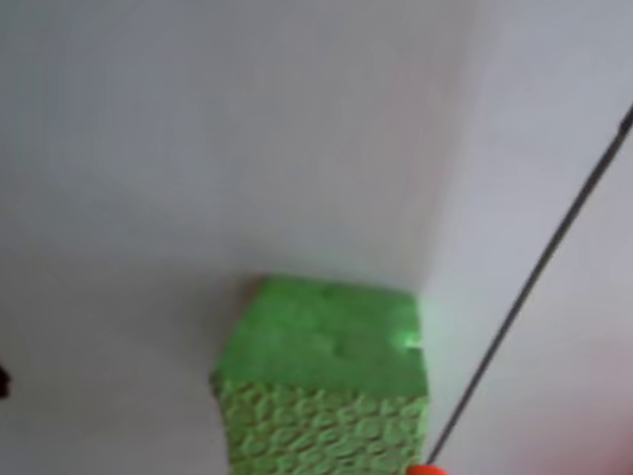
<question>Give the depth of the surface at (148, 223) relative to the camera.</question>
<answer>About 10.7 centimetres</answer>
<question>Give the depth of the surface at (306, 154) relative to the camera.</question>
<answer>About 9.6 centimetres</answer>
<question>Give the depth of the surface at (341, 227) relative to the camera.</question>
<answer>About 10.1 centimetres</answer>
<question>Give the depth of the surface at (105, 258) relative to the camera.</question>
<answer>About 11.2 centimetres</answer>
